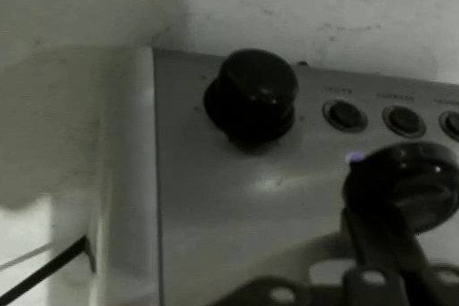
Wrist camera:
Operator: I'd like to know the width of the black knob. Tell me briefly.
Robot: For the black knob, the width is 2.8 centimetres.
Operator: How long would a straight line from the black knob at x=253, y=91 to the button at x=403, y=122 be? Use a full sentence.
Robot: The black knob and the button sit about 5.9 centimetres from each other.
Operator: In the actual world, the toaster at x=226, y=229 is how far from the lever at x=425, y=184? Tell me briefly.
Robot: The toaster and the lever are 5.7 centimetres apart.
